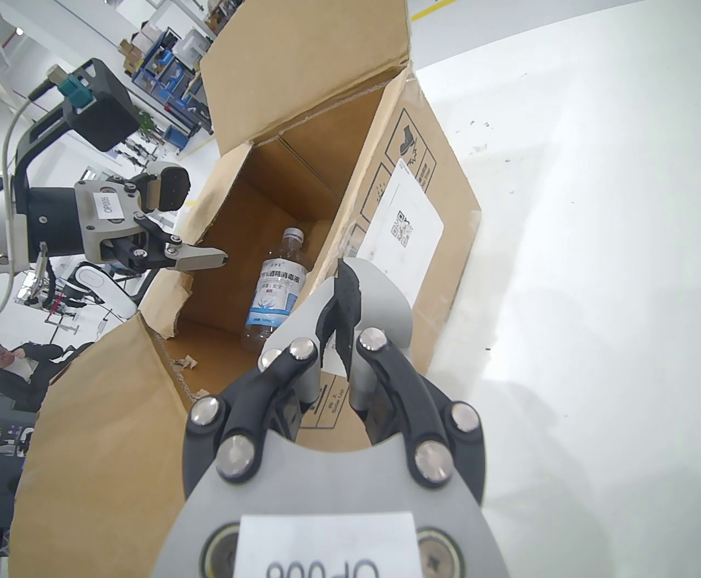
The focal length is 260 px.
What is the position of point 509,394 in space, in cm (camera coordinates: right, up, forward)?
(12.3, -8.8, 18.6)

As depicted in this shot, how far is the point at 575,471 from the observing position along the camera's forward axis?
14.6 centimetres

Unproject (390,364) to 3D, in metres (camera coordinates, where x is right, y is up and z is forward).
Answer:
(0.014, -0.026, 0.078)

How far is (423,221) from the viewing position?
0.594 ft

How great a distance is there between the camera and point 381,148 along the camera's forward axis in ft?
0.468

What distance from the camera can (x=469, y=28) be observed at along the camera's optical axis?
1.364 m

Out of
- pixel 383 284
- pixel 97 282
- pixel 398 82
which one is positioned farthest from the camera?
pixel 97 282

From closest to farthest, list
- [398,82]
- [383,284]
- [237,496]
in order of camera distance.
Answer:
[237,496] → [383,284] → [398,82]

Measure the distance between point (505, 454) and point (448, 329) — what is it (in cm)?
10.0

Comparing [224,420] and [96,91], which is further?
[96,91]

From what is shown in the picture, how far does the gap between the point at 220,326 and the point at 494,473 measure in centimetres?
32.9

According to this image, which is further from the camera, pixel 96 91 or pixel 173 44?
pixel 173 44

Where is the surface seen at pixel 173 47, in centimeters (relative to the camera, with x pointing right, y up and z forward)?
(-276.1, 371.7, 395.2)

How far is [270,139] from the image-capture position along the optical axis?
269 millimetres

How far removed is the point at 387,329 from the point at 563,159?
0.853 ft

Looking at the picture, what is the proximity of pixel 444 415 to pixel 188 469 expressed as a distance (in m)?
0.063

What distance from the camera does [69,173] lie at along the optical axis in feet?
15.175

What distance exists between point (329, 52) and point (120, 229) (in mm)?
215

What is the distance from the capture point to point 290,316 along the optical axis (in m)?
0.101

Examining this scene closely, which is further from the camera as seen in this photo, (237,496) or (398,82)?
(398,82)

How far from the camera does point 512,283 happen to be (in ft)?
0.701

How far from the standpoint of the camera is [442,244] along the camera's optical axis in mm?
204

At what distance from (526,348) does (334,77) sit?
0.249 metres
